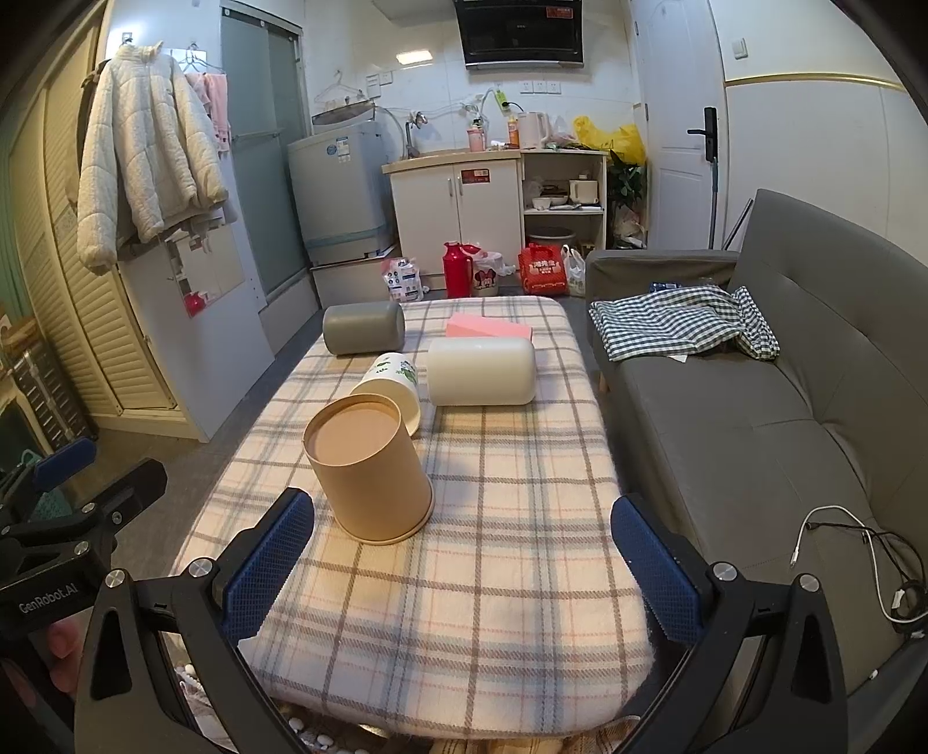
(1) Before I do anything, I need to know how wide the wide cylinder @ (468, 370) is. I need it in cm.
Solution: 6.6 cm
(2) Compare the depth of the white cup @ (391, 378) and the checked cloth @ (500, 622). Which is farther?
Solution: the white cup
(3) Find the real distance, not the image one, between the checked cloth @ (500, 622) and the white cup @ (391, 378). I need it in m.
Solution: 0.218 m
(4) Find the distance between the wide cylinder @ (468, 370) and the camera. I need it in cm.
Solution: 33.7 cm
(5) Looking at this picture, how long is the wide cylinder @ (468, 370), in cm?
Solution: 10.2 cm
